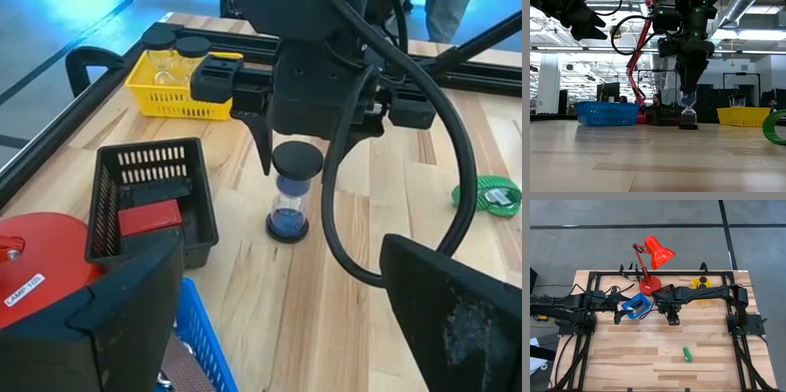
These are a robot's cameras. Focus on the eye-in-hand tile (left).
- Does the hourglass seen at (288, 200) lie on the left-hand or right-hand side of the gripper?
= right
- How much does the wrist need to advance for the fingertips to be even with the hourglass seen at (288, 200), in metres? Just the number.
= 0.231
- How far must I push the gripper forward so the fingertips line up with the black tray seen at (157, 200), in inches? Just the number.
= 11.2
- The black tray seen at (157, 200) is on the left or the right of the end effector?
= left
